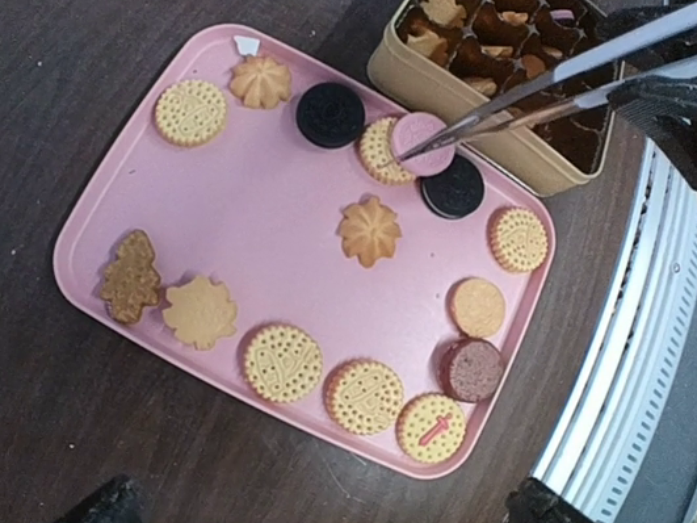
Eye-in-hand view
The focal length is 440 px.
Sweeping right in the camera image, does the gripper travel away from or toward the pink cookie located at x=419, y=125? toward
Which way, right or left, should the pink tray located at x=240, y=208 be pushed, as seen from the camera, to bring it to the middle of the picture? right
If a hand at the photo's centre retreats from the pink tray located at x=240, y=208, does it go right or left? right
